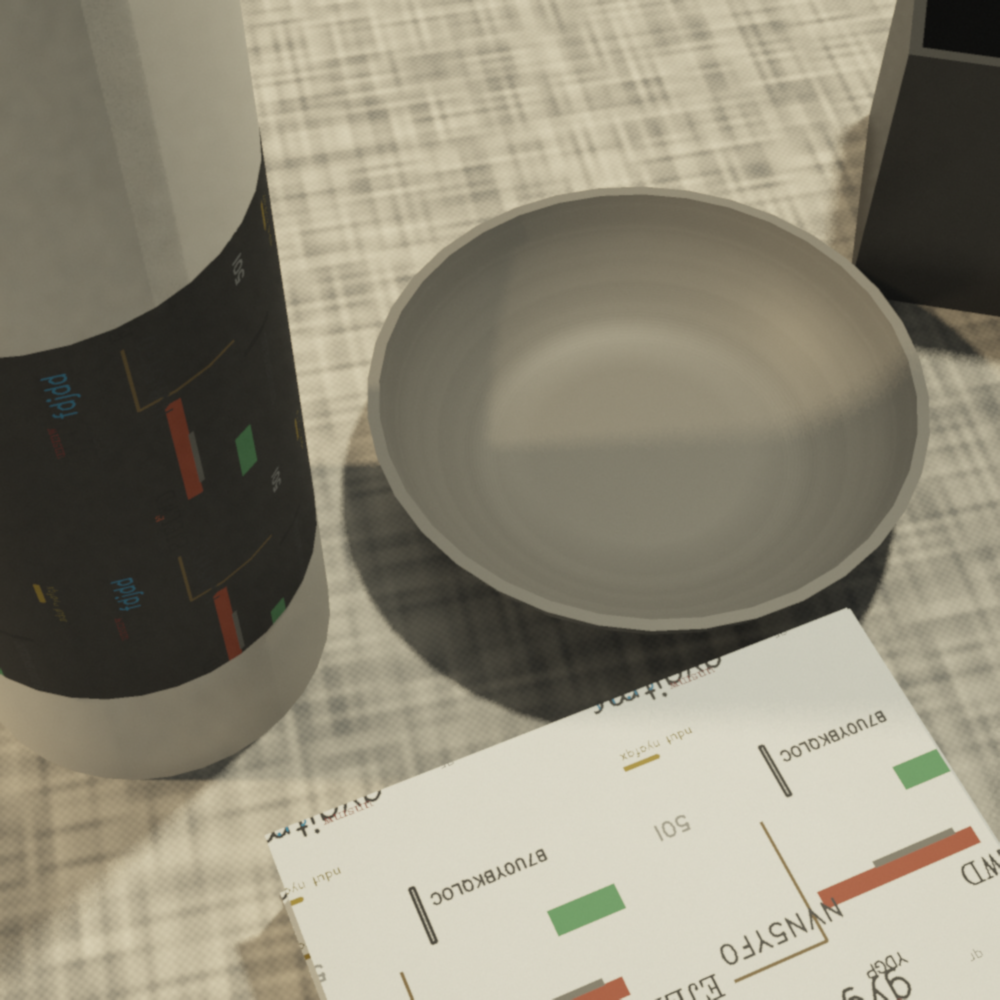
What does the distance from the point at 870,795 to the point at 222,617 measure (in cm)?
14.2

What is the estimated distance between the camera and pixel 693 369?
1.541 ft

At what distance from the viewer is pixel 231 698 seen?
1.276 feet

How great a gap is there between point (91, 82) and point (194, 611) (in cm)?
13.8

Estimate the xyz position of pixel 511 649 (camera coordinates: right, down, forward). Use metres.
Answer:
(0.003, 0.037, 0.425)

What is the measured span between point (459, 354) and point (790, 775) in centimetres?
15.2

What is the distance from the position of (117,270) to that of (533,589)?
0.168 meters

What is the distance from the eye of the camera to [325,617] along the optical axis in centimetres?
42.1

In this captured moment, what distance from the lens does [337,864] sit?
1.174ft

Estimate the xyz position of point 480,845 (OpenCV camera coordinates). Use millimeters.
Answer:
(-4, 72, 360)

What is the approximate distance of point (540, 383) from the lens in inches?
18.38

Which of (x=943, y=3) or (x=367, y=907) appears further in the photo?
(x=943, y=3)

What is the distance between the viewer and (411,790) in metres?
0.367

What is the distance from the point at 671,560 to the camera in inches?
17.11

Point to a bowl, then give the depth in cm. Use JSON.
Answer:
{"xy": [648, 409], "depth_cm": 46.2}

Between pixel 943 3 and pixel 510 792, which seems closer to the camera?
pixel 510 792

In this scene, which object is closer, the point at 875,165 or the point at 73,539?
the point at 73,539

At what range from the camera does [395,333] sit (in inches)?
17.41
